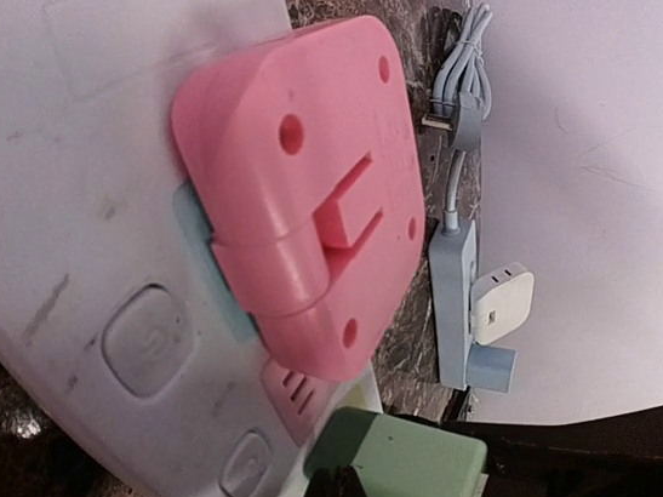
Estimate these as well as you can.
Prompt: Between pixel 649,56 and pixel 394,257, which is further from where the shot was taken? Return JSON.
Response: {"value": "pixel 649,56"}

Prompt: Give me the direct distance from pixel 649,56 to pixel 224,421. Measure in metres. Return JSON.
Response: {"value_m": 0.589}

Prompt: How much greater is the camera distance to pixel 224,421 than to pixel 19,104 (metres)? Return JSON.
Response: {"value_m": 0.037}

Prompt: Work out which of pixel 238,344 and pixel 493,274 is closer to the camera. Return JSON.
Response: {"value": "pixel 238,344"}

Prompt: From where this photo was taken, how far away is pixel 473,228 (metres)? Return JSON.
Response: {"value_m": 0.297}

